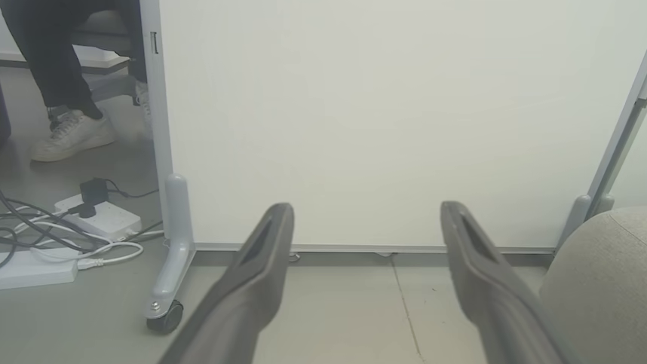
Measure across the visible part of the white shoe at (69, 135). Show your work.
True size ≈ 13.7 cm
Endpoints: (63, 115), (76, 153)
Apparent size = √((76 - 63)² + (153 - 115)²) = 40 px
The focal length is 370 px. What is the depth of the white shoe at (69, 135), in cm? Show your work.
Depth = focal length × true size / apparent size = 370 × 13.7 / 40 = 126.7 cm
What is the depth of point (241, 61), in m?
0.64
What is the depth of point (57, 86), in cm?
114.0
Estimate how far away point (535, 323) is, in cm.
6.3
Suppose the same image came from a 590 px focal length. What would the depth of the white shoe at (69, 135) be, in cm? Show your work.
Depth = focal length × true size / apparent size = 590 × 13.7 / 40 = 202.1 cm
